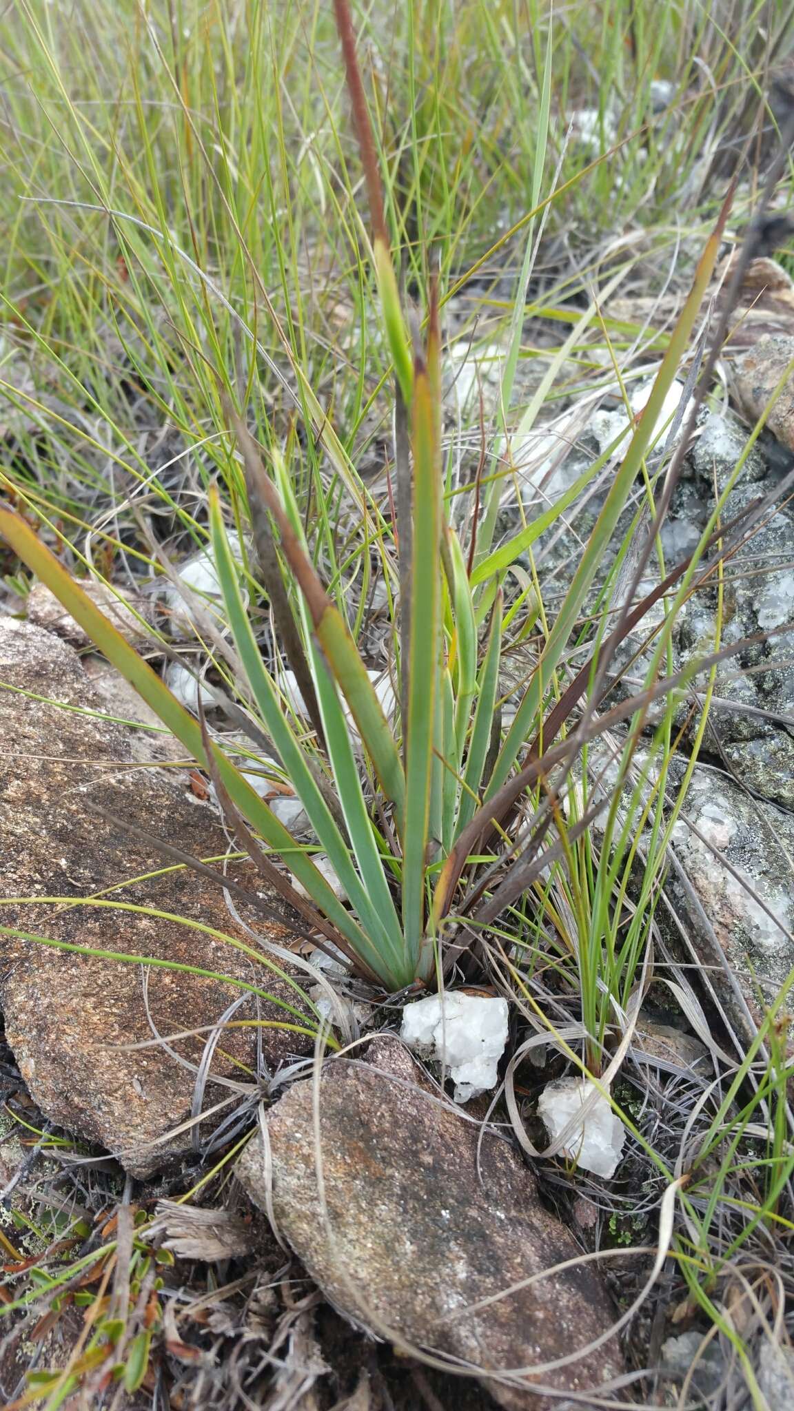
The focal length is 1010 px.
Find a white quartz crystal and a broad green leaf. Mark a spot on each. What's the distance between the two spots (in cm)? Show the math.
White quartz crystal: pixel (460, 1037), depth ≈ 40.9 cm
Broad green leaf: pixel (420, 670), depth ≈ 32.4 cm
Gap in the image plane ≈ 14.8 cm
Depth gap = 40.9 - 32.4 = 8.5 cm
Straight-line distance = √(gap in the image plane² + depth gap²) = √(14.8² + 8.5²) = 17.1 cm
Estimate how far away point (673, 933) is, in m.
0.46
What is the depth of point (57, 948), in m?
0.44
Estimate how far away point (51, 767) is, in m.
0.50
